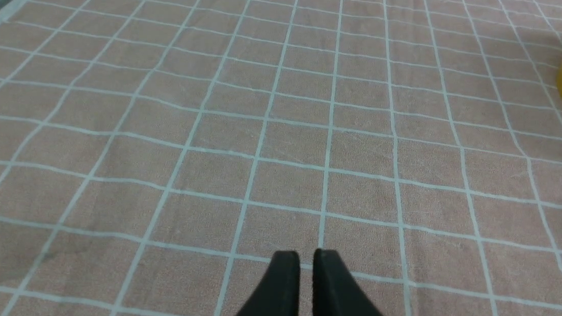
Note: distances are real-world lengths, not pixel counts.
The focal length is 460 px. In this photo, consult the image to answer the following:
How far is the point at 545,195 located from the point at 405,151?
0.10 m

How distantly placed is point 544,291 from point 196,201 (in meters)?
0.20

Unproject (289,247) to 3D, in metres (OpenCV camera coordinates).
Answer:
(0.005, 0.050, 0.257)

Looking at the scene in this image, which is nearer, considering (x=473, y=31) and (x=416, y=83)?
(x=416, y=83)

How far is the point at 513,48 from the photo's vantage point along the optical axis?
47.0 centimetres

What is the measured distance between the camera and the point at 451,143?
34.3 centimetres

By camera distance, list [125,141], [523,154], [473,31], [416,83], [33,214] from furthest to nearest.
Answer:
[473,31], [416,83], [523,154], [125,141], [33,214]

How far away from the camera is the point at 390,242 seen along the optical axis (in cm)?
26.8

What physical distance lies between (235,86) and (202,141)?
0.237 ft

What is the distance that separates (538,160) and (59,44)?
1.263 ft

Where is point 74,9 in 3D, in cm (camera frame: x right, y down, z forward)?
(-18.9, -13.5, 42.7)

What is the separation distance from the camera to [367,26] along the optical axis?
46.9 centimetres

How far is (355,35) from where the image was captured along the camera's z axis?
1.480 feet

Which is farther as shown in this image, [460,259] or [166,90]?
[166,90]

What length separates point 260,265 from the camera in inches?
9.72

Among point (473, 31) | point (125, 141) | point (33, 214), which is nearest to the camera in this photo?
point (33, 214)

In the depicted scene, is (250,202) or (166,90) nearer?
(250,202)

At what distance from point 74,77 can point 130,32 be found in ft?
0.26

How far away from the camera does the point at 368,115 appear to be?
35.8 cm

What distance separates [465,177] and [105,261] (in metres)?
0.23

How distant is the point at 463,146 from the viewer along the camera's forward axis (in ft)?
1.12

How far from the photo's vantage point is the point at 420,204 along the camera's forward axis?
29.4 cm

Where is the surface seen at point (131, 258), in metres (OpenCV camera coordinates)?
(-0.078, 0.053, 0.242)
